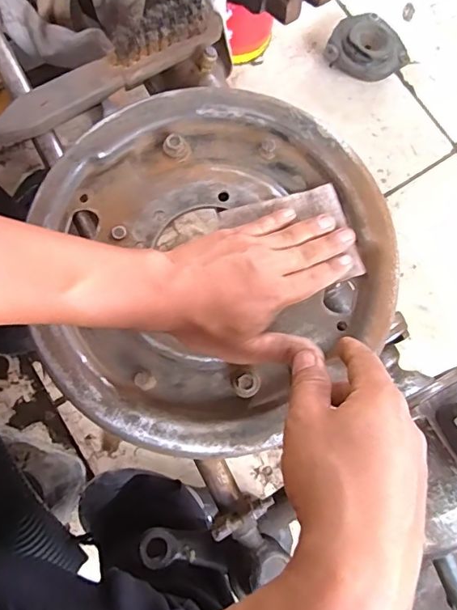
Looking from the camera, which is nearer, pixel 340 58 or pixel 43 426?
pixel 43 426

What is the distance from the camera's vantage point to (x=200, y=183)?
0.405 meters

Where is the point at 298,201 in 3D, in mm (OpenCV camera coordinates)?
(60, -88, 402)

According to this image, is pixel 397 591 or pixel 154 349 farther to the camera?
pixel 154 349

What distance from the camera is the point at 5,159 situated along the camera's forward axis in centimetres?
76.3

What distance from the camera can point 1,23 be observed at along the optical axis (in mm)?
455

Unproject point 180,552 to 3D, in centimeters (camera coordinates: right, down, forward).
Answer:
(-3.8, 19.9, 39.4)

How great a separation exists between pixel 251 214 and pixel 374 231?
100mm

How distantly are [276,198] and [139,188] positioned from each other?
0.385 ft

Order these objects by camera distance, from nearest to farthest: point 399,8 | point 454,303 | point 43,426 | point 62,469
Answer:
point 62,469
point 43,426
point 454,303
point 399,8

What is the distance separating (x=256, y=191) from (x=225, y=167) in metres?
0.035

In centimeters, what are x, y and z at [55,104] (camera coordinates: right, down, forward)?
(-14.9, -17.2, 40.5)

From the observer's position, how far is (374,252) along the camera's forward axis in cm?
38.2

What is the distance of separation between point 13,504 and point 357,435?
0.379m

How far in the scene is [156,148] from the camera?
1.362ft

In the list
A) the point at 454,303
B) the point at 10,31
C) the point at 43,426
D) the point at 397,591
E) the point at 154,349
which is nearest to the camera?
the point at 397,591

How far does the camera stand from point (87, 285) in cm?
29.2

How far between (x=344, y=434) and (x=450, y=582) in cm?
35.2

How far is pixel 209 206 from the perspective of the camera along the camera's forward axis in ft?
1.325

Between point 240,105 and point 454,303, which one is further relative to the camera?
point 454,303

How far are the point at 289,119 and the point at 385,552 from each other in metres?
0.328

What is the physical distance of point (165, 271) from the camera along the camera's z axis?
1.036 feet

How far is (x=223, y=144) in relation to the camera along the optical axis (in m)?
0.417
